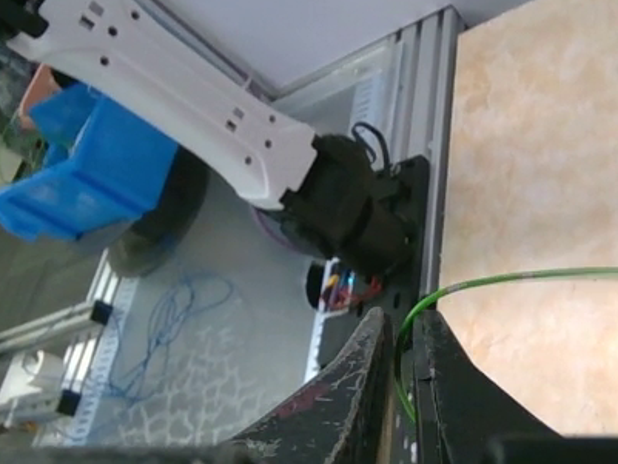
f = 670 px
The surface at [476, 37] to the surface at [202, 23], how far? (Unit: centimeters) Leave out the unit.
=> 34.9
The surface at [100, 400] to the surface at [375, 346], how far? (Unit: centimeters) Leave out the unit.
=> 78.5
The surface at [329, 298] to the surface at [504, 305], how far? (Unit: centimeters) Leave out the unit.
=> 18.9
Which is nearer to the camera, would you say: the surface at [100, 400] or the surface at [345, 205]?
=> surface at [345, 205]
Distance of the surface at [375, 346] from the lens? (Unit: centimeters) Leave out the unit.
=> 11.5
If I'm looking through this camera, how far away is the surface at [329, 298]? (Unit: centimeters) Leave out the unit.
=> 63.6
